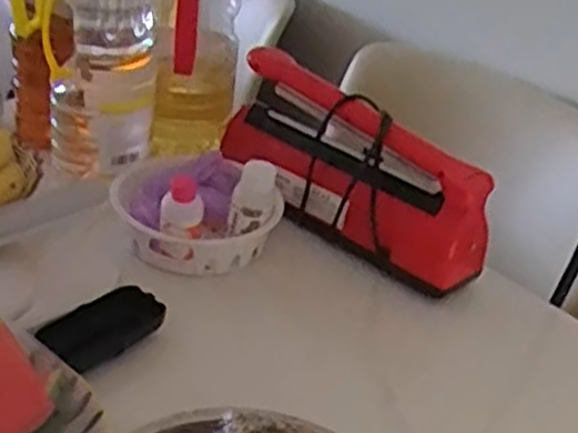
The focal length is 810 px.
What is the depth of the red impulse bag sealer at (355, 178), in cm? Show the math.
Edges: (237, 111), (486, 255)
True size ≈ 28.2 cm
Size in the image = sqrt((486 - 237)^2 + (255 - 111)^2) = 288 px
Depth = focal length * true size / size in the image = 810 * 28.2 / 288 = 79.3 cm
